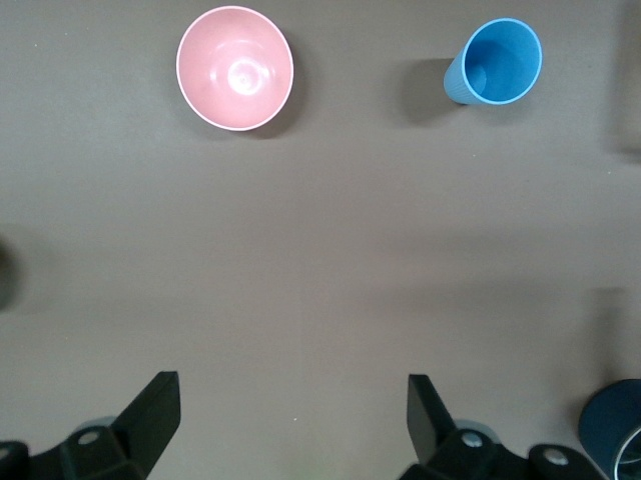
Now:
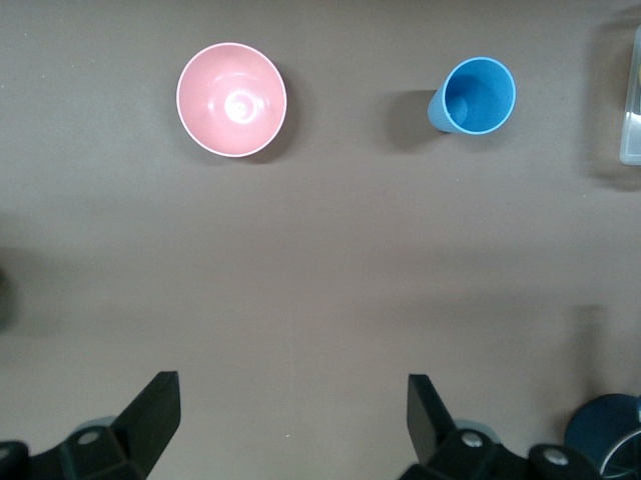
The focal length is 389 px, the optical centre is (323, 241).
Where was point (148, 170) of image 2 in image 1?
[149, 145]
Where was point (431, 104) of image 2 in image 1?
[447, 73]
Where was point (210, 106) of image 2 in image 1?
[213, 76]
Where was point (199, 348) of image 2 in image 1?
[204, 330]
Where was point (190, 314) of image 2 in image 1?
[195, 295]
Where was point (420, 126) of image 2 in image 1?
[435, 98]
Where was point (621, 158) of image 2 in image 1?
out of view
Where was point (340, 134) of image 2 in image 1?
[350, 106]
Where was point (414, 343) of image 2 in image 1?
[425, 326]
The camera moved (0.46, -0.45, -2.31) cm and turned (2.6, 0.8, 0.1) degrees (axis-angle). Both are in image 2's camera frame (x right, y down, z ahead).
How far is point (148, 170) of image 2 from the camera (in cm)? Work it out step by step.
In image 1: (149, 145)
Lens distortion: small
Corrected for the turn = (149, 145) rotated by (-2.6, -0.8, -0.1) degrees = (144, 163)
Parallax in y = 163 − 170 = -7 px, too small to triangulate
Estimated depth ≈ 53.8 cm
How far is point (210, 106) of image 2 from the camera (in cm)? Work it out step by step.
In image 1: (213, 76)
Lens distortion: small
Corrected for the turn = (213, 76) rotated by (-2.6, -0.8, -0.1) degrees = (209, 96)
Parallax in y = 96 − 106 = -10 px
Pixels from centre = 96 − 241 = -145 px
Depth = (focal length × move down − pixels from centre × move ahead) / parallax = (389 × (-0.45) − (-145) × (-2.31)) / (-10) = (-175.05 − 334.95) / (-10) = -510 / (-10) = 51.0 cm
